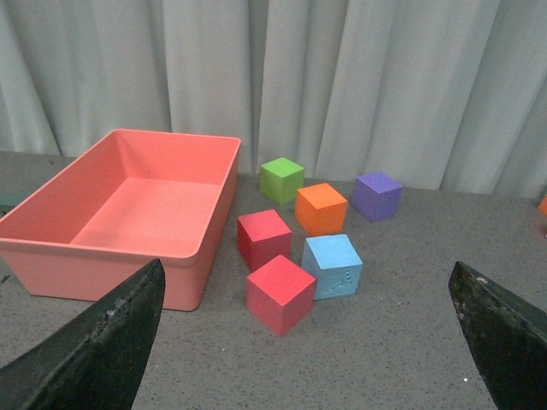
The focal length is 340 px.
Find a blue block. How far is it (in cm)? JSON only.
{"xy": [331, 260], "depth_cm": 43.1}
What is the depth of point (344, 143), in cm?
67.3
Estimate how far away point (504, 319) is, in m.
0.08
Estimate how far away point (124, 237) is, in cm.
53.4
